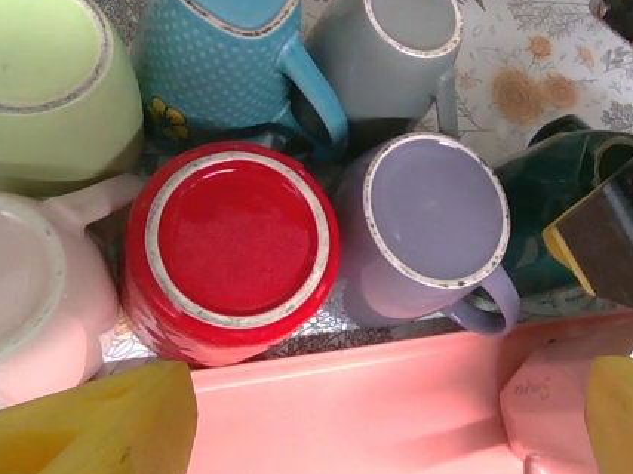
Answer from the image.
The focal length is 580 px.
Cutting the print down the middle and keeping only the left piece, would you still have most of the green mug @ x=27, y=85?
Yes

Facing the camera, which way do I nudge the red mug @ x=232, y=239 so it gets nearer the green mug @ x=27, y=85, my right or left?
Right

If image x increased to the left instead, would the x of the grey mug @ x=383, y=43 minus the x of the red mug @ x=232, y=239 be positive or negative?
Negative

